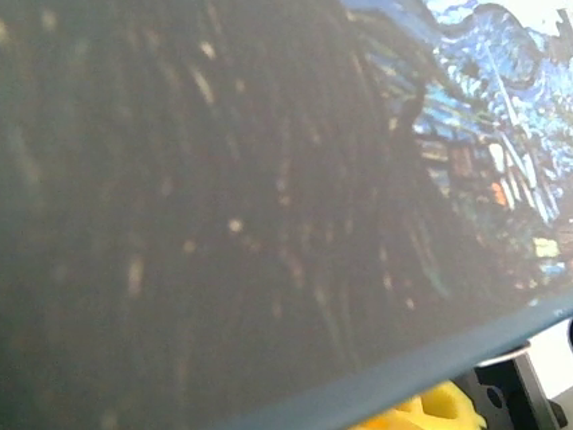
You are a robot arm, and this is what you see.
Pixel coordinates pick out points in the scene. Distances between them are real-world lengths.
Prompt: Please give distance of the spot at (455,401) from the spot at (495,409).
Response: Roughly 2.0 cm.

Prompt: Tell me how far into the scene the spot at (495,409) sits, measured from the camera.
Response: Roughly 15.1 cm.

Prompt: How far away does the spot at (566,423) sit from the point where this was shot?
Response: Roughly 14.5 cm.

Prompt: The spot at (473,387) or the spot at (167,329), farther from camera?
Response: The spot at (473,387).

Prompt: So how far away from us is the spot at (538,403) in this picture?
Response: Roughly 15.3 cm.

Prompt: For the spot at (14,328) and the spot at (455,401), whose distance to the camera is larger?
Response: The spot at (455,401).

